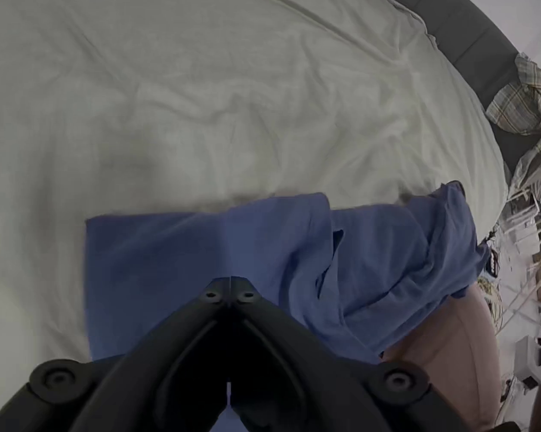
Can you see whether the point at (295,48) or the point at (381,114) is farther from the camera?
The point at (381,114)
How far does the camera sit from the point at (412,176)? No need to be exact. Don't use digits.
Three hundred thirty-nine millimetres
What is the distance between the camera and the point at (290,24)? No need to be exact. Don't use digits.
Two hundred eighty-six millimetres
How far is the point at (295,48) away from the point at (275,193)? No need to be exact. Don't use digits.
Two hundred twelve millimetres
If I'm looking through this camera, how far away is the point at (275,193)? No need to be exact. Don't use digits.
Two hundred twelve millimetres
Estimate the camera's range to the point at (241,76). No need to be exact. Don't use digits.
Two hundred seventeen millimetres
In this picture, how far from the camera is the point at (383,40)? No need to be exact. Don't use digits.
Four hundred thirty-eight millimetres
